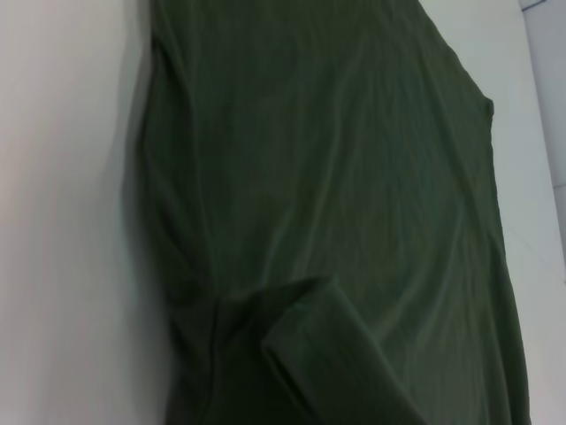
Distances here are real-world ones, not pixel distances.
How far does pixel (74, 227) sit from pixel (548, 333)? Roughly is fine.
66 cm
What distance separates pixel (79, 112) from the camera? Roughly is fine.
21 cm
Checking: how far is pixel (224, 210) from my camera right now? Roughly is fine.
25 cm
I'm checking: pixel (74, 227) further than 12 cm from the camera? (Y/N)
Y
